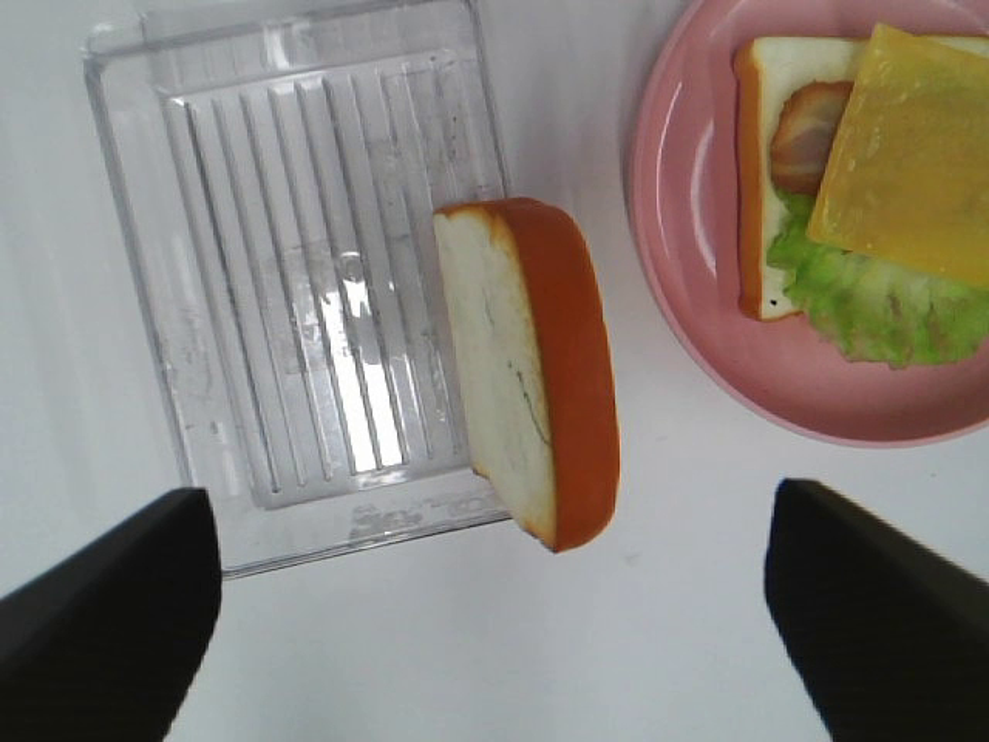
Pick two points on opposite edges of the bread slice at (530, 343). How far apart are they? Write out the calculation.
Actual size ≈ 9.4 cm
Opposite edges: (507, 199), (563, 549)
Size in pixels = √((563 - 507)² + (549 - 199)²) = 354 px
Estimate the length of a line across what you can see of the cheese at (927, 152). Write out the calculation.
Actual size ≈ 7.9 cm
Opposite edges: (896, 262), (957, 50)
Size in pixels = √((957 - 896)² + (262 - 50)²) = 221 px
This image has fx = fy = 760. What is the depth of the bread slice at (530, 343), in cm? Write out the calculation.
Depth = focal length × actual size / size in pixels = 760 × 9.4 / 354 = 20.2 cm
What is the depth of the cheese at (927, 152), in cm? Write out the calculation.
Depth = focal length × actual size / size in pixels = 760 × 7.9 / 221 = 27.2 cm
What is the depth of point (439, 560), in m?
0.330
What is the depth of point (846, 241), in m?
0.288
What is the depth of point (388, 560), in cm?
32.9
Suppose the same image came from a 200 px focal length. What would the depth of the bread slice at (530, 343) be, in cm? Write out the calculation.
Depth = focal length × actual size / size in pixels = 200 × 9.4 / 354 = 5.3 cm
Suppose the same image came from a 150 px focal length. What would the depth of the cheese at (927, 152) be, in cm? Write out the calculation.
Depth = focal length × actual size / size in pixels = 150 × 7.9 / 221 = 5.4 cm
